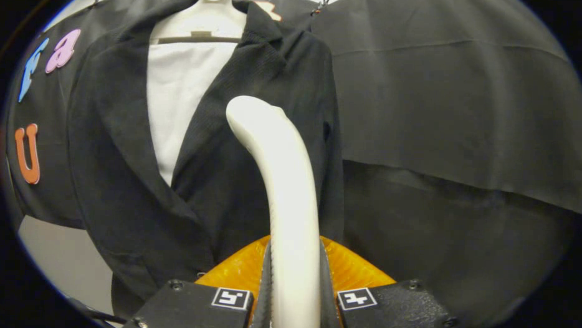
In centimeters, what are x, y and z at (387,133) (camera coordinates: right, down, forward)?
(23.5, -8.4, 44.7)

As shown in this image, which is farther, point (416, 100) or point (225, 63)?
point (416, 100)

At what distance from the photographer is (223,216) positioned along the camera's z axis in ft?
0.710

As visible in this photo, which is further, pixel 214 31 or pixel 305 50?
pixel 305 50

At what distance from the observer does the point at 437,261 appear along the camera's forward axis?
0.334 m

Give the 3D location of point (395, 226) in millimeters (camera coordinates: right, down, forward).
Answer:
(269, 188, 449)

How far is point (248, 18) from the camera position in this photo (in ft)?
0.640

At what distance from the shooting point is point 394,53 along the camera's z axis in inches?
15.48

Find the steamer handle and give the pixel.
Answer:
(285, 192)

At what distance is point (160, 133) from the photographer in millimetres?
185

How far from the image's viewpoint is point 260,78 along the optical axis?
213 mm

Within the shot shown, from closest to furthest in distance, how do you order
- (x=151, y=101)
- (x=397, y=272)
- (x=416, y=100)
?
1. (x=151, y=101)
2. (x=416, y=100)
3. (x=397, y=272)

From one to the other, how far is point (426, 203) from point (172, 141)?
496 millimetres

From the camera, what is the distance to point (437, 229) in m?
0.349

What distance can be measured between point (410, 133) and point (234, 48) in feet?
1.323

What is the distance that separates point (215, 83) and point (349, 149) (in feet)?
1.434

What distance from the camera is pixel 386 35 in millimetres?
396

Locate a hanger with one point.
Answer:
(200, 24)

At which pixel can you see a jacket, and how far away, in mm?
(145, 180), 171 mm

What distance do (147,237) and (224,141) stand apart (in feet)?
0.555
